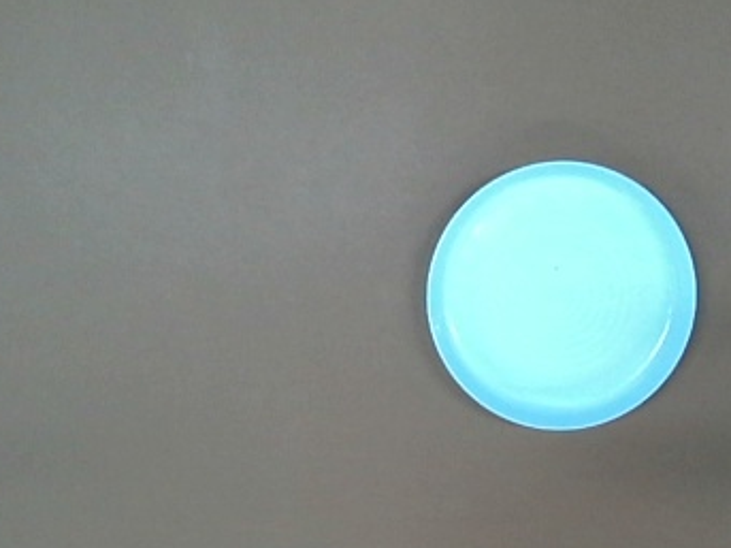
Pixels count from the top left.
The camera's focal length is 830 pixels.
Query: Is there a light blue plate in this image?
Result: Yes.
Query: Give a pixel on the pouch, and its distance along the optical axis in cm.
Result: The camera can't see the pouch from here.
Query: Need depth of the spot at pixel [412, 197] from the camera.
Result: The camera is 59.7 cm from the spot at pixel [412, 197].
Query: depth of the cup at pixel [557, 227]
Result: I can't tell, because I don't see any cup.
